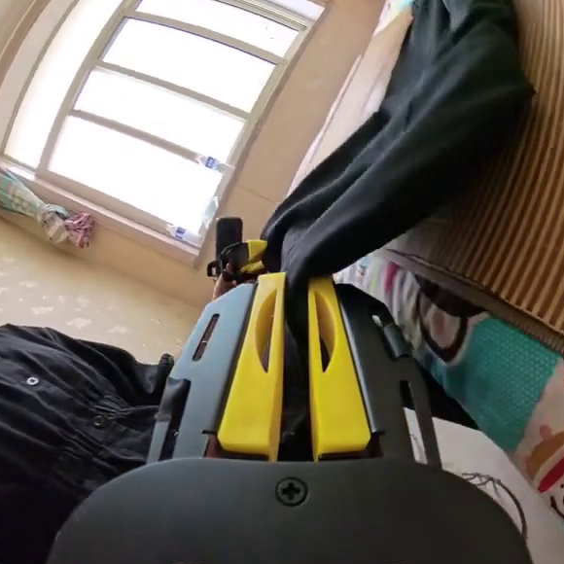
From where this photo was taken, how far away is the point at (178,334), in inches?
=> I'd say 56.9 inches.
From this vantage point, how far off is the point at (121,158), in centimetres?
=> 160.7 centimetres.
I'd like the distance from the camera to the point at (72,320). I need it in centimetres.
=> The point at (72,320) sits about 107.8 centimetres away.
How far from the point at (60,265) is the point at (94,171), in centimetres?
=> Around 71.4 centimetres, point to point.
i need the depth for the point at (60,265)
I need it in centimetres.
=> I'd estimate 141.5 centimetres.
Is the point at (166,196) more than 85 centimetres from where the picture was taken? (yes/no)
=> Yes
